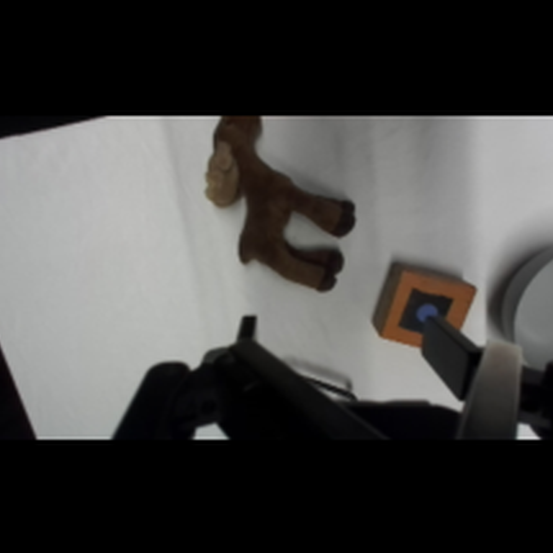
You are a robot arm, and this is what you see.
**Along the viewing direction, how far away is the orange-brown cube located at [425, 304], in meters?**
Roughly 0.355 m.

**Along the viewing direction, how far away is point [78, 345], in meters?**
Roughly 0.444 m.

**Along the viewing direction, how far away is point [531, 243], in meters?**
Roughly 0.370 m.

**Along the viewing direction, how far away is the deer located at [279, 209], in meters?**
Roughly 0.336 m.

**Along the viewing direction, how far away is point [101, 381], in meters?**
Roughly 0.454 m.

